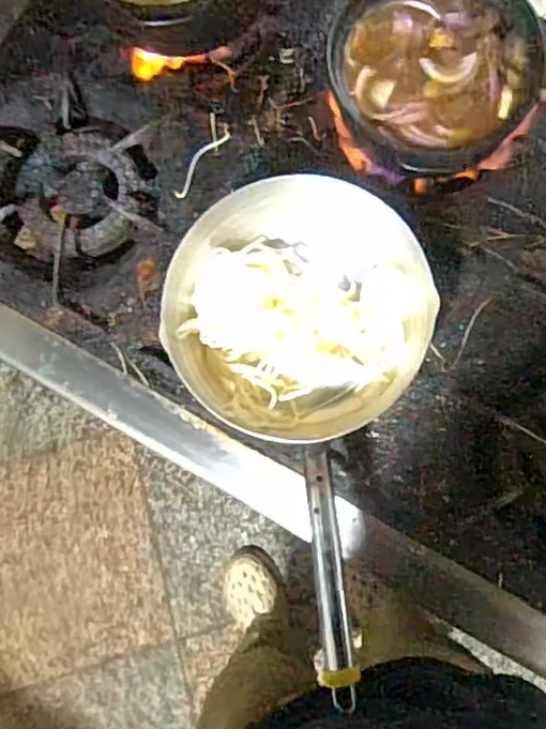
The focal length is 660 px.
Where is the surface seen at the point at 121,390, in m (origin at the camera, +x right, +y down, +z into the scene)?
(-0.149, 0.026, 0.679)

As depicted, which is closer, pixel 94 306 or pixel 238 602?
pixel 94 306

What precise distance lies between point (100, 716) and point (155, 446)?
97.0 centimetres

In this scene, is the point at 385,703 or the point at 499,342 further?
the point at 499,342

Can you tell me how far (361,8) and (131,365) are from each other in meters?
0.416

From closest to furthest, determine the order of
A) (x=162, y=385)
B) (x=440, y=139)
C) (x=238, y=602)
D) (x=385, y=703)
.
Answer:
(x=385, y=703)
(x=440, y=139)
(x=162, y=385)
(x=238, y=602)

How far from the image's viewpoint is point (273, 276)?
632 millimetres

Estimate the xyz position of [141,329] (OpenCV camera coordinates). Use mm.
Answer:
(-132, -36, 693)

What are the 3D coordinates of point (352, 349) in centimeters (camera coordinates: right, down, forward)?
(7.9, -1.5, 63.2)

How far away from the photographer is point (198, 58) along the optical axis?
71.8 cm

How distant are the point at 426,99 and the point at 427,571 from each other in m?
0.456

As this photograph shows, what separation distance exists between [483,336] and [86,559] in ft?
3.490

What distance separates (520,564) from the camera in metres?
0.633

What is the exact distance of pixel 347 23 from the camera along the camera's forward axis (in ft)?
2.065

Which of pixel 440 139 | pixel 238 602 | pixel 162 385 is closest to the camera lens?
pixel 440 139

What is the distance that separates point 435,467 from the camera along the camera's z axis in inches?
25.56

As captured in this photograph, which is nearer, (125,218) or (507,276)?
(507,276)

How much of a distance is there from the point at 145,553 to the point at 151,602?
0.098m

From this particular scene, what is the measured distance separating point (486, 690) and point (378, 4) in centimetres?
62.4

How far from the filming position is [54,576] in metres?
1.432

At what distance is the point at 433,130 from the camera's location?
60.5cm

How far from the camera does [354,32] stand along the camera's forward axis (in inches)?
24.80

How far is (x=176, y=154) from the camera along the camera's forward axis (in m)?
0.732
